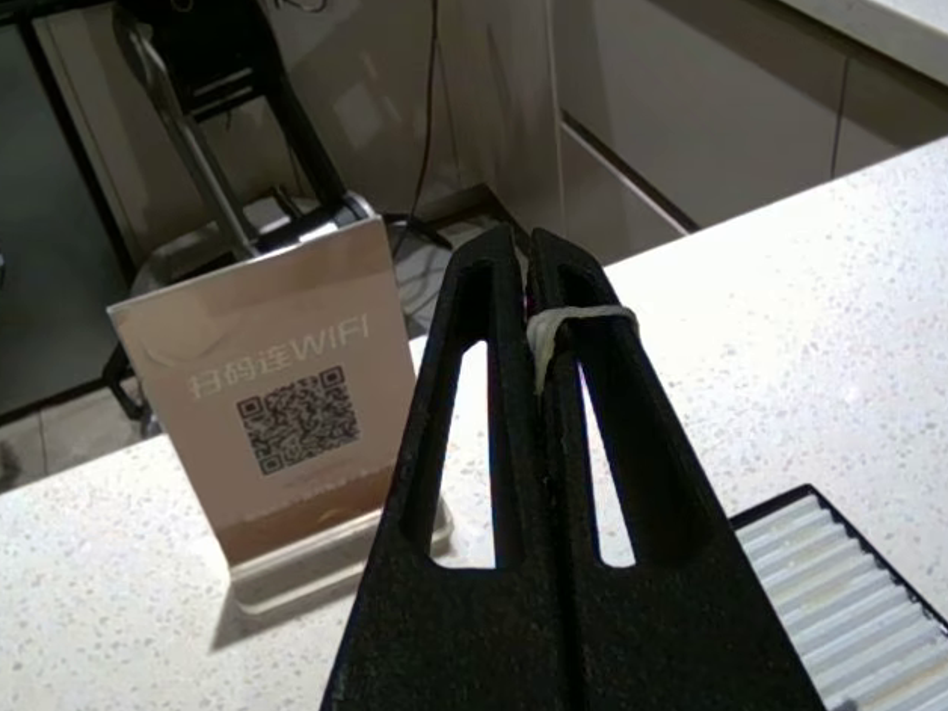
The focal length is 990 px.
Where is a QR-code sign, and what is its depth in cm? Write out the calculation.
Position in the image: (298, 420)
Endpoints: (249, 439), (351, 401)
Size in the image = sqrt((351 - 249)**2 + (439 - 401)**2) = 109 px
Real size ~ 4.4 cm
Distance = focal length * real size / size in the image = 990 * 4.4 / 109 = 40.0 cm
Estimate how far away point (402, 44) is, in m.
1.723
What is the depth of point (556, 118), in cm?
151.3
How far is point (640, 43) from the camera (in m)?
1.189
